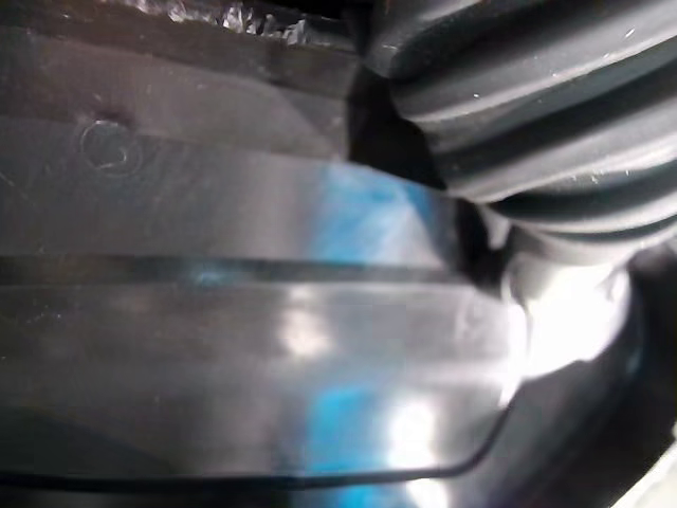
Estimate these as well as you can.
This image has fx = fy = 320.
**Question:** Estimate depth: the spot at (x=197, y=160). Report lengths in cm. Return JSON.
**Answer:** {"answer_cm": 6.7}

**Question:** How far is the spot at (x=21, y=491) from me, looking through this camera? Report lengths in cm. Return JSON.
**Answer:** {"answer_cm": 6.4}

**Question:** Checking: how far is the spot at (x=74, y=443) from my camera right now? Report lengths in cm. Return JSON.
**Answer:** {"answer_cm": 6.8}

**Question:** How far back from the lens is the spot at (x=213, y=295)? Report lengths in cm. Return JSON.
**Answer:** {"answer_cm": 7.2}

